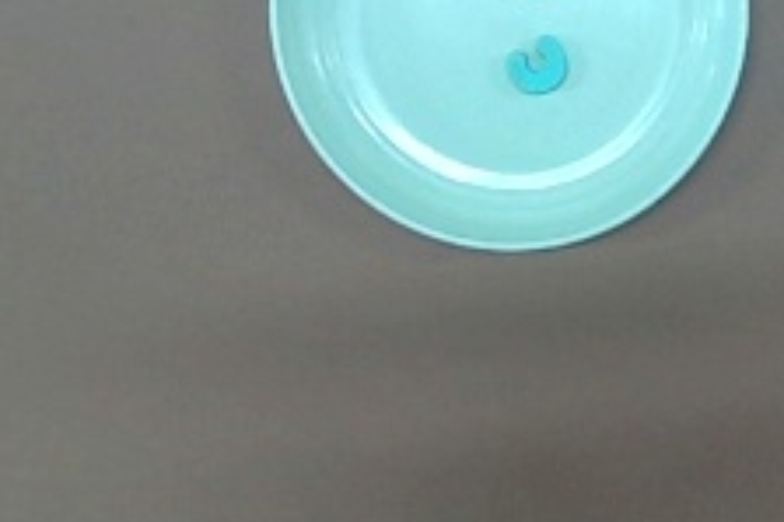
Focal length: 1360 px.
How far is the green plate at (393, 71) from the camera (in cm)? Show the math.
Physical size ≈ 19.9 cm
Opposite edges: (271, 10), (750, 10)
Apparent size = 750 - 271 = 479 px
Distance = focal length · physical size / apparent size = 1360 · 19.9 / 479 = 56.5 cm
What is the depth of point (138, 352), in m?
0.61
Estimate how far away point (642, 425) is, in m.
0.60
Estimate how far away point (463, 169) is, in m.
0.58
